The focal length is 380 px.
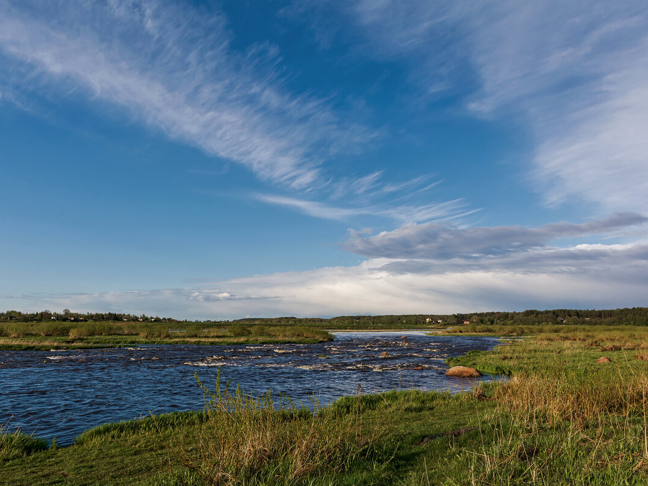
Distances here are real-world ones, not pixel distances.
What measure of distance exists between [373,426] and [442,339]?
7206cm

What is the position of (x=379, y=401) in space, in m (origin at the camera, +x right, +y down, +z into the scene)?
(2.67, 7.73, 18.49)

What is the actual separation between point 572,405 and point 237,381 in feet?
63.2

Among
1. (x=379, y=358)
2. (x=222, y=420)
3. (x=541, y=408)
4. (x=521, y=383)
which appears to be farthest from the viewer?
(x=379, y=358)

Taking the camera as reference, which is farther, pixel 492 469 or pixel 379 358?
pixel 379 358

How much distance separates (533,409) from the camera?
1198 cm

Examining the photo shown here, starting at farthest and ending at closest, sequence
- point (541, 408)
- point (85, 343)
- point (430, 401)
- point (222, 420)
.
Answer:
1. point (85, 343)
2. point (430, 401)
3. point (541, 408)
4. point (222, 420)

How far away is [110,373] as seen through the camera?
2925 cm

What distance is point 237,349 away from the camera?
5213 cm

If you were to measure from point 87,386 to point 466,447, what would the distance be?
24075mm

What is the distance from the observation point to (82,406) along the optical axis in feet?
63.5

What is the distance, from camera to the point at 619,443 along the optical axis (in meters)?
7.57

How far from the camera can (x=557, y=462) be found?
22.9ft

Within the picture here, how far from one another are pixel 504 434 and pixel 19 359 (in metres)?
43.7

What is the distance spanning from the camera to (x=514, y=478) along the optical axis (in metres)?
6.44

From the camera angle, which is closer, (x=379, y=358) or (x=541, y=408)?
(x=541, y=408)

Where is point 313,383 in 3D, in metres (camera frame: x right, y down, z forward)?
(-0.73, 9.96, 27.03)

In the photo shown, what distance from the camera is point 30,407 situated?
1913 centimetres

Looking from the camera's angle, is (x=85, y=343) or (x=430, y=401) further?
(x=85, y=343)

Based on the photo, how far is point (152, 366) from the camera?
33.4 metres

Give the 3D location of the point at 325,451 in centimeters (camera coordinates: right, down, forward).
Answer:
(3, 457, 833)

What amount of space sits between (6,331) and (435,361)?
201ft

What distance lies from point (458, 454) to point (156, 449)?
8899 mm
